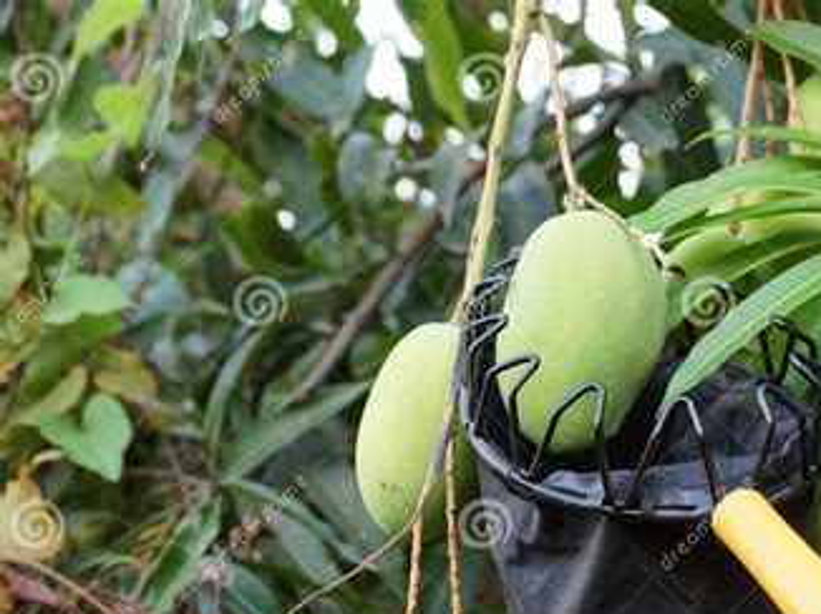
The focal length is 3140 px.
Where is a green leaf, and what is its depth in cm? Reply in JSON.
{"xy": [754, 182], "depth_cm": 153.2}
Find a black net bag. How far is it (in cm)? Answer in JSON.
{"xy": [658, 569], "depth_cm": 139.7}
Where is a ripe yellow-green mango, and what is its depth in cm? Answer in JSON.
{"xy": [583, 323], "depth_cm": 144.9}
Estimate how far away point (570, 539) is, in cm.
140.8
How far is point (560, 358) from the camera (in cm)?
145.0
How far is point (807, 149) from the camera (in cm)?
162.5
